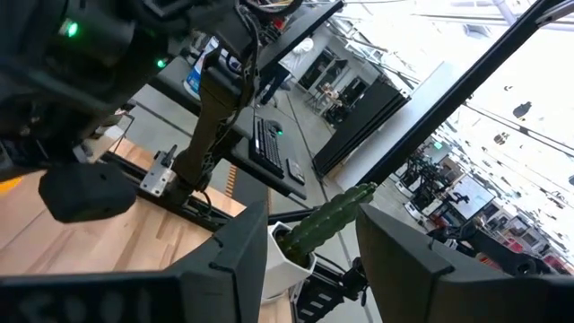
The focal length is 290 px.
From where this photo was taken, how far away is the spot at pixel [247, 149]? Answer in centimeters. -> 110.6 cm.
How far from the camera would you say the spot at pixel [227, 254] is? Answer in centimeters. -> 6.6 cm.
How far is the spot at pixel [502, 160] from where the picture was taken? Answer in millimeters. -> 4214 mm.
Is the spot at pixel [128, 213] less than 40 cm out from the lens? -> Nope.
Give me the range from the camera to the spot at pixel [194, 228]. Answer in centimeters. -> 70.3 cm.
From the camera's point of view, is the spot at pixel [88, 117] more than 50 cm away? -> Nope.
